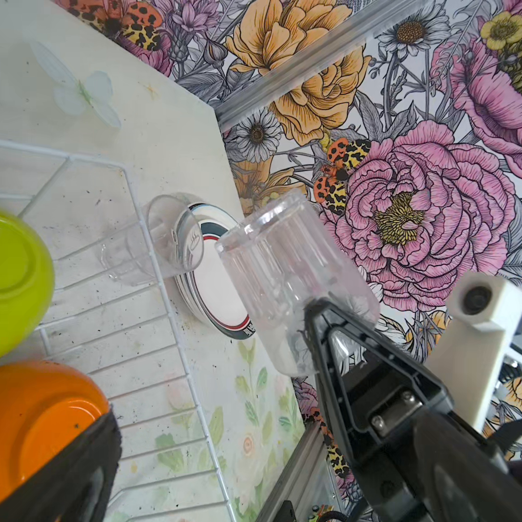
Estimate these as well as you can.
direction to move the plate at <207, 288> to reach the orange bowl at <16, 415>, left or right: left
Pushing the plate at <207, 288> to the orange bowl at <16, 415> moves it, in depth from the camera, closer
